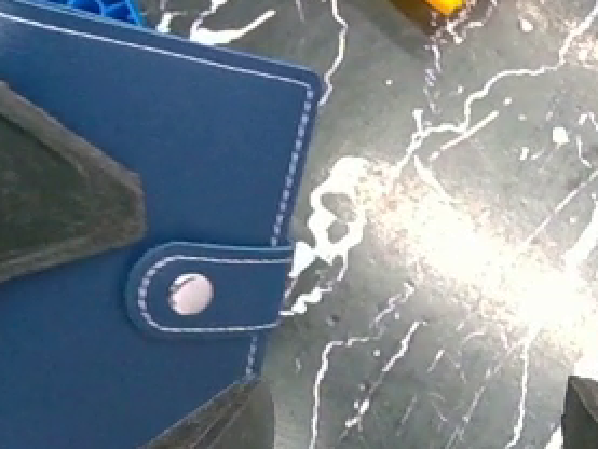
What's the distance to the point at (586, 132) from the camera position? 0.349 m
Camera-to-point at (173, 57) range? 0.172 m
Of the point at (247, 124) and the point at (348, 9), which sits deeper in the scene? the point at (348, 9)
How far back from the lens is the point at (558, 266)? 0.344 m
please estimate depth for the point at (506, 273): 0.345 m
